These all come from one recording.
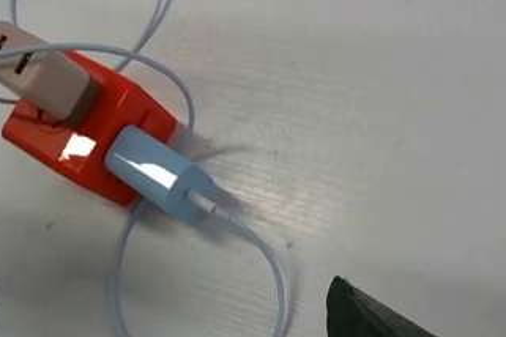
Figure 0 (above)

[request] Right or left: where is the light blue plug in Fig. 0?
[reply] Left
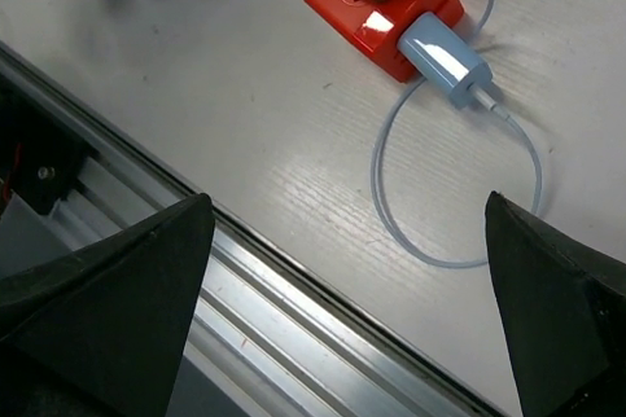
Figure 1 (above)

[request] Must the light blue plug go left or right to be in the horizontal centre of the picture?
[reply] Left
